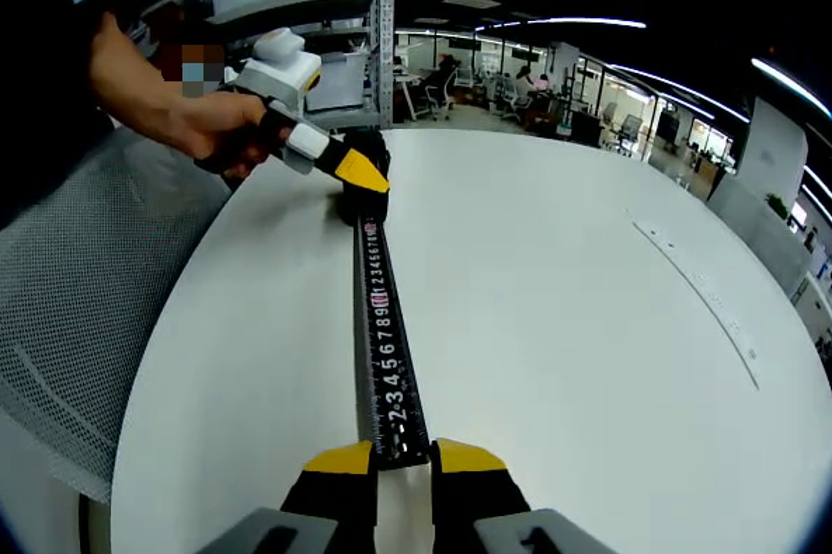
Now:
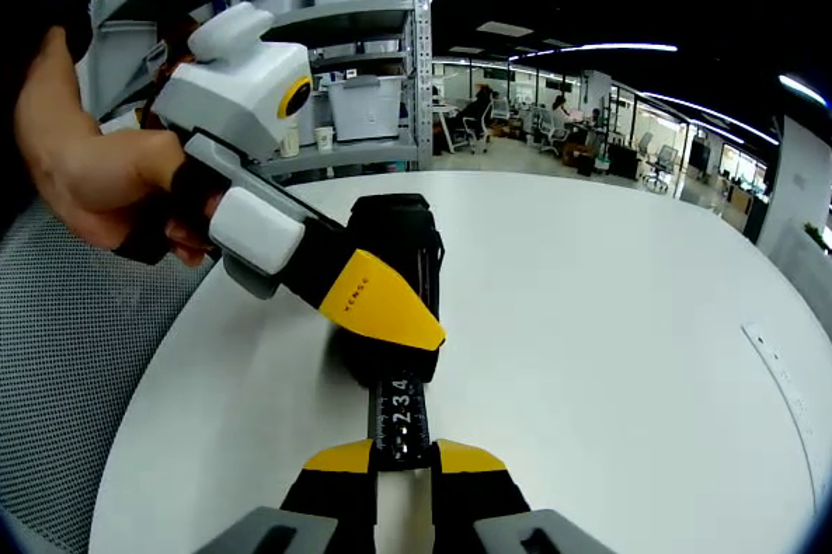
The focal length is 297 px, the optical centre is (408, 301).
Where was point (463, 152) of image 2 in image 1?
[425, 119]
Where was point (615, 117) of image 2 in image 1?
[581, 86]
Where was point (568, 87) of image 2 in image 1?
[535, 57]
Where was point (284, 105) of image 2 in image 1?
[308, 86]
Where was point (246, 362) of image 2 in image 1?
[274, 228]
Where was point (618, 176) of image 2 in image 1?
[580, 142]
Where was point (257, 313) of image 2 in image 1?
[276, 209]
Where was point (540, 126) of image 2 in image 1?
[503, 94]
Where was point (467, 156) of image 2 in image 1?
[429, 122]
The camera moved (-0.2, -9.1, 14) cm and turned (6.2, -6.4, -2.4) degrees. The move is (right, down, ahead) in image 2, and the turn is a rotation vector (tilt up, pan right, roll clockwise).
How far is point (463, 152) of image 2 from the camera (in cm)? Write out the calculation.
Same point in image 1: (425, 119)
Lens distortion: too large to triangulate
Depth by eye: about 389.5 cm
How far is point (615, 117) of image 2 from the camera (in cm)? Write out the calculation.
Same point in image 1: (581, 86)
Lens distortion: too large to triangulate
Depth by eye: about 353.4 cm
